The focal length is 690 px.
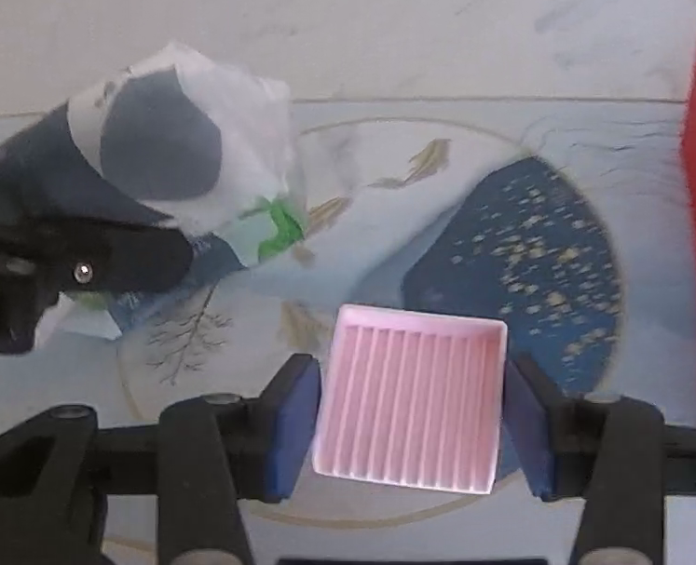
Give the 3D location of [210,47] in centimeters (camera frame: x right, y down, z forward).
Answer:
(-10.9, -17.9, 50.7)

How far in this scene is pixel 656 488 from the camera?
7.4cm

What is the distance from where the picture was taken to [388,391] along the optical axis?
6.10 inches

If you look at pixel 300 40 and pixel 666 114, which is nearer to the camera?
pixel 666 114

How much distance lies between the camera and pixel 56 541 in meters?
0.060

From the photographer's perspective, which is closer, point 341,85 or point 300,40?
point 341,85

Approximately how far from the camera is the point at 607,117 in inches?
15.05

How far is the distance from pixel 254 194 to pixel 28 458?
0.306 feet

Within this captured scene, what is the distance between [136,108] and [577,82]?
33.7cm

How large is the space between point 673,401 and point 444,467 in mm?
161

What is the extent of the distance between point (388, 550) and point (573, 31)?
0.369 metres

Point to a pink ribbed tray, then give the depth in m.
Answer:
(410, 396), 0.154 m

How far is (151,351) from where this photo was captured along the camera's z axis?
1.070 feet

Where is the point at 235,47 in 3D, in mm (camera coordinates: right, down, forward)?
(-88, -176, 501)

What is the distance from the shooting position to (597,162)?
359 millimetres

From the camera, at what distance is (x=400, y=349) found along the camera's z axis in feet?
0.523

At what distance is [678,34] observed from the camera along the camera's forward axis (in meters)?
0.427

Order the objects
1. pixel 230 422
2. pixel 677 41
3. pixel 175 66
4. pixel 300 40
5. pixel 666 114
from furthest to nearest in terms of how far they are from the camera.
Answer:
pixel 300 40 > pixel 677 41 > pixel 666 114 > pixel 175 66 > pixel 230 422
